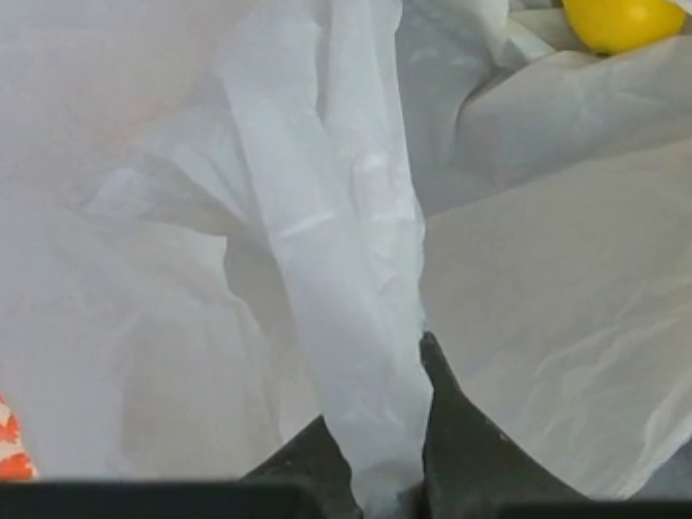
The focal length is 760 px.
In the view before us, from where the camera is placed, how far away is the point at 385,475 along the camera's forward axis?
8.3 centimetres

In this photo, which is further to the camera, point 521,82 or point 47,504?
point 521,82

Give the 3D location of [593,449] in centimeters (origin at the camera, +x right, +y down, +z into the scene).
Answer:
(6.7, 5.2, 20.2)

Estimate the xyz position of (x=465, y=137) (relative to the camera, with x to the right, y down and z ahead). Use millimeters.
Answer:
(54, -55, 342)

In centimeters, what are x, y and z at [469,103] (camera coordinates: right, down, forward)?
(5.6, -7.0, 33.9)

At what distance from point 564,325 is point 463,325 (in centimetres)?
3.8

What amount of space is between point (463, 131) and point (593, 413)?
0.165 metres

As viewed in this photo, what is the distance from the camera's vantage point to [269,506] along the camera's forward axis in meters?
0.034

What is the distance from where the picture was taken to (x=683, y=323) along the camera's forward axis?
0.715 feet

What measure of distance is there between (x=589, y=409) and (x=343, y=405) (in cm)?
13.5

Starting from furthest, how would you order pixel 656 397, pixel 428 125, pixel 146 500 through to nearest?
pixel 428 125
pixel 656 397
pixel 146 500

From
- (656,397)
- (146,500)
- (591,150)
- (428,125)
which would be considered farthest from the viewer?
(428,125)

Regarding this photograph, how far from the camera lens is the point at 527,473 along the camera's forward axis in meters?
0.081

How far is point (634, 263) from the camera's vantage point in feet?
0.817

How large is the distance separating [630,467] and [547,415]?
34mm

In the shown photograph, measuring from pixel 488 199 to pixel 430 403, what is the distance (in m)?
0.228

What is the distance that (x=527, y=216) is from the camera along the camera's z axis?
299 millimetres

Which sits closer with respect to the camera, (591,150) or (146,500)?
(146,500)

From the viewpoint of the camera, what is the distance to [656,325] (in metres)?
0.224

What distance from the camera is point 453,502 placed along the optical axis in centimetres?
7.1

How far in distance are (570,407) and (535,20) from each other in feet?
0.594

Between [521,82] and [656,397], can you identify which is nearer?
[656,397]

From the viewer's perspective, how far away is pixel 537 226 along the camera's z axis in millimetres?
291
